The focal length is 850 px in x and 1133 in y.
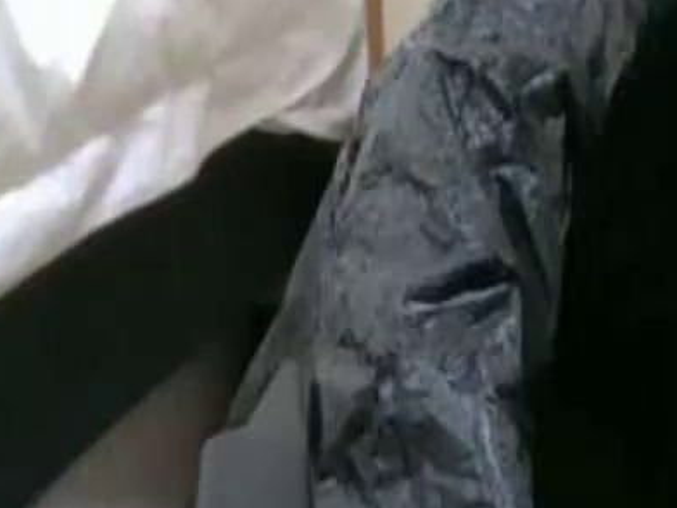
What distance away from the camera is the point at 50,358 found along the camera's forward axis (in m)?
0.458

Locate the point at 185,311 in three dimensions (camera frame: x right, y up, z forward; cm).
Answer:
(-10.9, -3.1, 59.7)

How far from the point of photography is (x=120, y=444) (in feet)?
1.903

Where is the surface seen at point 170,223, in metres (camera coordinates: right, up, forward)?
(-0.111, 0.014, 0.553)

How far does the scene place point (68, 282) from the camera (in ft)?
1.517

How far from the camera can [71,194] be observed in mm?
414

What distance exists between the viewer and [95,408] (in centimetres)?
50.9

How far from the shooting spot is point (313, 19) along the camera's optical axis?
1.936 ft

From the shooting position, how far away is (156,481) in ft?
2.154

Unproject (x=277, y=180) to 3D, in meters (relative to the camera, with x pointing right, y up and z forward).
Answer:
(-0.051, 0.043, 0.696)

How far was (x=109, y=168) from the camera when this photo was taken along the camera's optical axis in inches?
17.33

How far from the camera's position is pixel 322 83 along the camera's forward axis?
1.987ft
